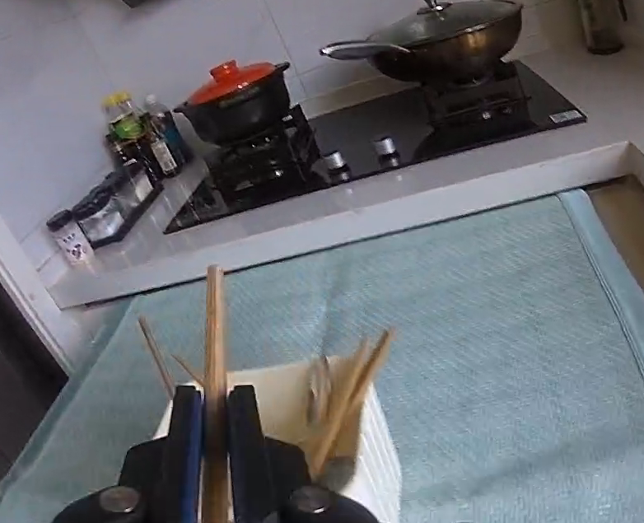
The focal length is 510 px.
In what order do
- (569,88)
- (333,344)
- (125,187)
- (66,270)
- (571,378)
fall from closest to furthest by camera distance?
(571,378) → (333,344) → (569,88) → (66,270) → (125,187)

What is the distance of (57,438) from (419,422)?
0.473m

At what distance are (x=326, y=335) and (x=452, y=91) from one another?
0.508 metres

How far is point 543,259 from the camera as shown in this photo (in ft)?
1.877

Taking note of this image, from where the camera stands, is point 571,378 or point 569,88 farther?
point 569,88

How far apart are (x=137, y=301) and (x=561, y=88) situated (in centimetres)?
86.9

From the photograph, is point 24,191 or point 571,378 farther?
point 24,191

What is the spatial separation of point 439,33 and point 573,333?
0.519 m

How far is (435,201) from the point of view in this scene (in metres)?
0.691

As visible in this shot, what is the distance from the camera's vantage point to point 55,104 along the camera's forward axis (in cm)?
101.3

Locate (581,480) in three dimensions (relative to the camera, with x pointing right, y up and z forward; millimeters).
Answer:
(214, -166, 335)

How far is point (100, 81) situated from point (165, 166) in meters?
0.301

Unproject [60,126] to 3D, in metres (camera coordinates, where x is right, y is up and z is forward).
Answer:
(-0.585, 0.316, 1.015)

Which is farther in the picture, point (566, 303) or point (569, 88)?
point (569, 88)

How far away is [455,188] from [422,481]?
410 mm

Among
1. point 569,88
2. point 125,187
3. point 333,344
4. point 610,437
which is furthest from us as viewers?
point 125,187

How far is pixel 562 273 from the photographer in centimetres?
54.1

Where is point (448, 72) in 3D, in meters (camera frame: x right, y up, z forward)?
(0.222, 0.309, 0.790)

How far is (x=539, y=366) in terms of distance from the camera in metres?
0.451

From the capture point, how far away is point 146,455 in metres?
0.090

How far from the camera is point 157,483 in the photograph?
8.0cm

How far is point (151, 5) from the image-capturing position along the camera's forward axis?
3.673ft

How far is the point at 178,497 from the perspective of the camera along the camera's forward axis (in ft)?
0.254
